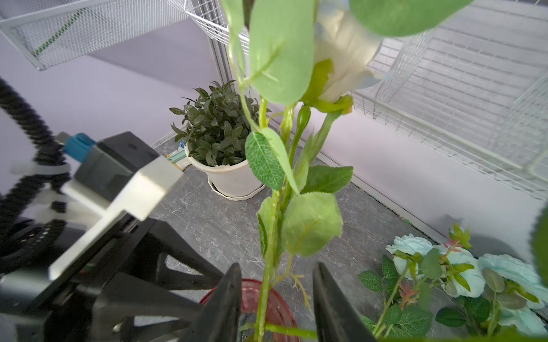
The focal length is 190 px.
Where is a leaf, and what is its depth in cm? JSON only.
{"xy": [312, 220], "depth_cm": 11.2}
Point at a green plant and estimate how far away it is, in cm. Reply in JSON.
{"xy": [214, 136], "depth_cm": 36.8}
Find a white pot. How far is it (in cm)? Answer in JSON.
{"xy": [235, 181], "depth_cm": 38.4}
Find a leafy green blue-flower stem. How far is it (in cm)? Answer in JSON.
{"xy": [392, 295], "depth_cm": 31.8}
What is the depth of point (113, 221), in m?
0.12
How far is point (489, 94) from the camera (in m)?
0.25
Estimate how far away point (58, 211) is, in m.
0.12
